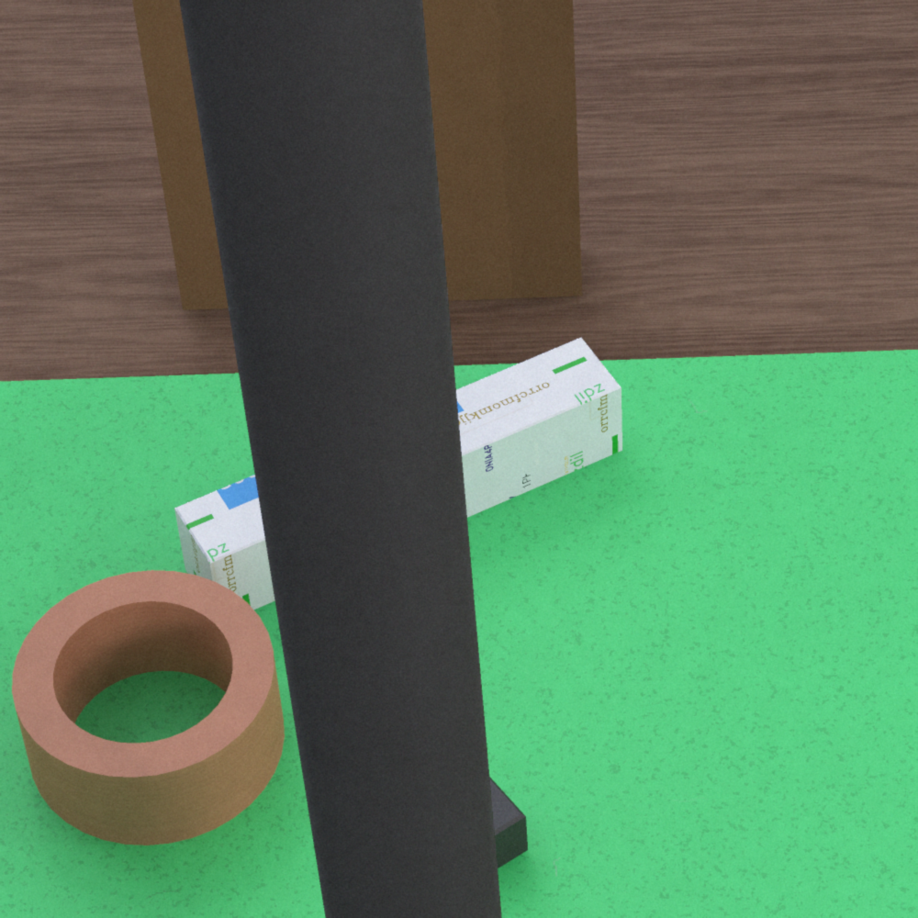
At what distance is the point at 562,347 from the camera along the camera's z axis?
1479mm

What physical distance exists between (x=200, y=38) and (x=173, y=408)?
2.638ft

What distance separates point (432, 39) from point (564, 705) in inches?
51.67

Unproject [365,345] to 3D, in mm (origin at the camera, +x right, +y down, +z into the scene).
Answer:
(-23, -28, 789)

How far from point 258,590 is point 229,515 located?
38 millimetres

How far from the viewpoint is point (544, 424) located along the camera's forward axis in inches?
57.17

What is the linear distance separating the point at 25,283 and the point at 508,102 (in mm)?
502

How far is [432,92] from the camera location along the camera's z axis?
105.11 inches

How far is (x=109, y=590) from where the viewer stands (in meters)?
1.389

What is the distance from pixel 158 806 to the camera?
52.67 inches

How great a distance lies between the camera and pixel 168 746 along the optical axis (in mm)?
1331

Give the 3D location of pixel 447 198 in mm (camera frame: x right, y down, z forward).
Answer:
(-10, -222, 2759)

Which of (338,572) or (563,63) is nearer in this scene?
(338,572)

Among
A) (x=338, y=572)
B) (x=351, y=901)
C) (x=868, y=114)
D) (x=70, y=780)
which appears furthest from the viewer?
(x=868, y=114)

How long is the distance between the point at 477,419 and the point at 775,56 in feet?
5.468

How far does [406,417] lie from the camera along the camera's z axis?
0.815 meters

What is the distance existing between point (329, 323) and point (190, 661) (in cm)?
64.6

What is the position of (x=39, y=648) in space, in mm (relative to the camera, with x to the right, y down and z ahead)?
(-178, 80, 1370)

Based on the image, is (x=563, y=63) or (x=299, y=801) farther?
(x=563, y=63)

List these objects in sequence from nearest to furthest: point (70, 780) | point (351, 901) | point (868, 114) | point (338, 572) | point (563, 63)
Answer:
point (338, 572), point (351, 901), point (70, 780), point (563, 63), point (868, 114)

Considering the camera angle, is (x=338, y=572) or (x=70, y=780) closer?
(x=338, y=572)

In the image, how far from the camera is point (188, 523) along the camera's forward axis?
1.419m

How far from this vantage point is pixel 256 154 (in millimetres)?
744
